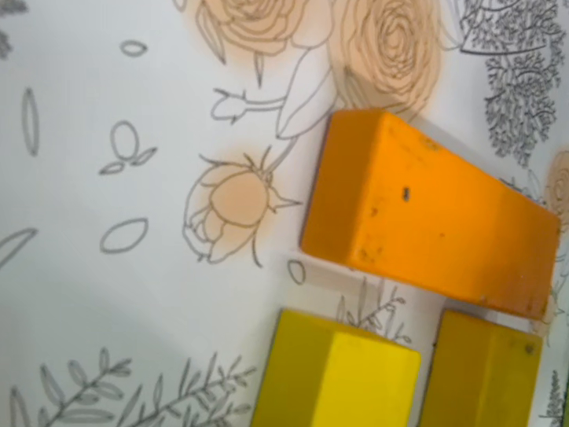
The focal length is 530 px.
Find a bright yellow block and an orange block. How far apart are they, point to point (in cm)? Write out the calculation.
Bright yellow block: at (476, 405), depth ≈ 13.1 cm
Orange block: at (413, 219), depth ≈ 10.6 cm
Gap across the image ≈ 5.1 cm
Depth gap = 13.1 - 10.6 = 2.5 cm
Total distance = sqrt(gap across the image^2 + depth gap^2) = sqrt(5.1^2 + 2.5^2) = 5.7 cm
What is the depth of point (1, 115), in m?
0.071
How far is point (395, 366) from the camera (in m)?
0.105
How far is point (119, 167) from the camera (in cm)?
8.2
